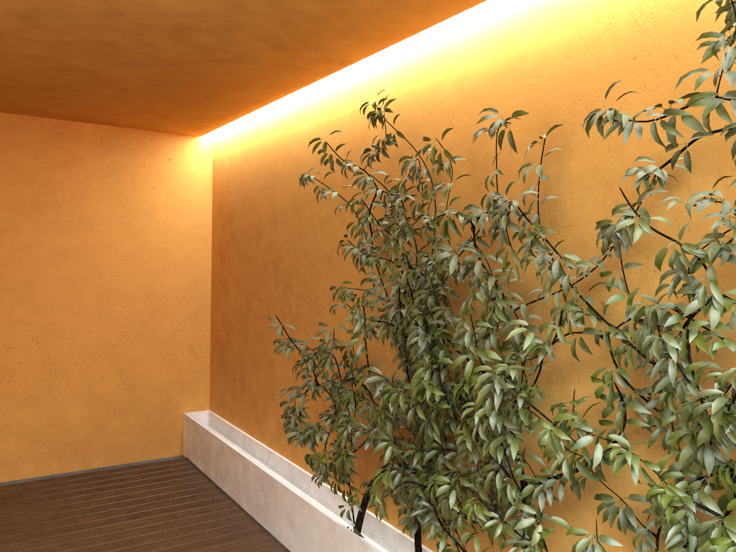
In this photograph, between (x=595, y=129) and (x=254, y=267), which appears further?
(x=254, y=267)

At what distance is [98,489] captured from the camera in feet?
16.6

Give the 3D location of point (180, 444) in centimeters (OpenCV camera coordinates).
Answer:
(-176, 158, 599)

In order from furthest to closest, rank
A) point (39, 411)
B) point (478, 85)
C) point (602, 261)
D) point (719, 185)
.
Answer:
point (39, 411) → point (478, 85) → point (602, 261) → point (719, 185)

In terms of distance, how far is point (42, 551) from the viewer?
3.99m

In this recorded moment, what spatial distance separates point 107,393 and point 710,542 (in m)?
5.11

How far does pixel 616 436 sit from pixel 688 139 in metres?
1.00

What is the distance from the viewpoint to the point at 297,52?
3.49 meters

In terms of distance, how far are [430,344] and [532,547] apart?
0.91 meters

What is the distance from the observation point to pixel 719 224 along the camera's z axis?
1729 millimetres

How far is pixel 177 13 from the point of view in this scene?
2953 millimetres

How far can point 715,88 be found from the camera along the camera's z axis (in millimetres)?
2036

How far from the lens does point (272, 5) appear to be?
2840mm

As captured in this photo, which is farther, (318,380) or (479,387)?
(318,380)

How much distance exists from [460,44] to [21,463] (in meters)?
4.80

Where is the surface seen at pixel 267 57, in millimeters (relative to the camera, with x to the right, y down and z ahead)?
(-564, -1227, 3586)

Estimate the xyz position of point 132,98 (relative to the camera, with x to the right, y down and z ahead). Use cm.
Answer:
(-169, -128, 459)

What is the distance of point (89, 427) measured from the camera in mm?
5554

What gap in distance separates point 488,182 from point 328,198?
1492 millimetres

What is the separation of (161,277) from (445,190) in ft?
12.8

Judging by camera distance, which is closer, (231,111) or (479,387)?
(479,387)

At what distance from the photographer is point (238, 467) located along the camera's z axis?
4.82m

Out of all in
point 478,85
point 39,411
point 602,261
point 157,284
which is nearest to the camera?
point 602,261
